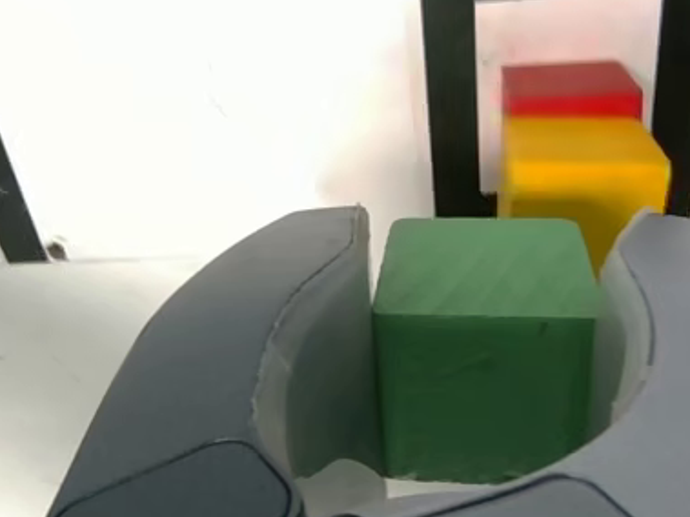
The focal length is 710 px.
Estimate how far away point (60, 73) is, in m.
0.266
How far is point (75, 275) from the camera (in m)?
0.312
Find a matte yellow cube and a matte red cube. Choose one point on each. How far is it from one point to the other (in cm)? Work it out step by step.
Matte yellow cube: pixel (588, 170), depth ≈ 17.9 cm
Matte red cube: pixel (598, 88), depth ≈ 21.7 cm
Difference across the image ≈ 3.4 cm
Depth difference = 21.7 - 17.9 = 3.8 cm
Distance = √(difference across the image² + depth difference²) = √(3.4² + 3.8²) = 5.1 cm
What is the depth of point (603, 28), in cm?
23.9
